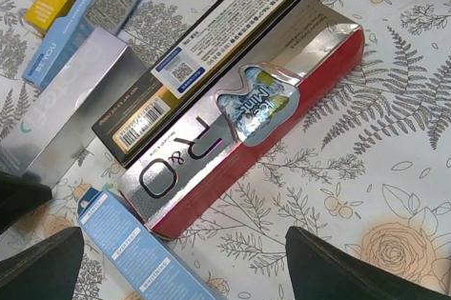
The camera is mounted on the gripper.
Compared to the fern-printed table cover @ [381, 173], does the yellow carton @ [53, 3] lie to the left or the right in this wrist-camera image?
Left
Please identify whether the silver carton @ [53, 133] or the red-and-silver foil carton @ [255, 105] is closer to the gripper's fingertips.
The red-and-silver foil carton
Would a 0.7 m advance of the gripper leave its fingertips short of the spot where they're even with the yellow carton @ [53, 3]? Reply YES or NO.
NO
When the silver carton @ [53, 133] is moved to the yellow carton @ [53, 3], is the motion up or down in the image?
Up
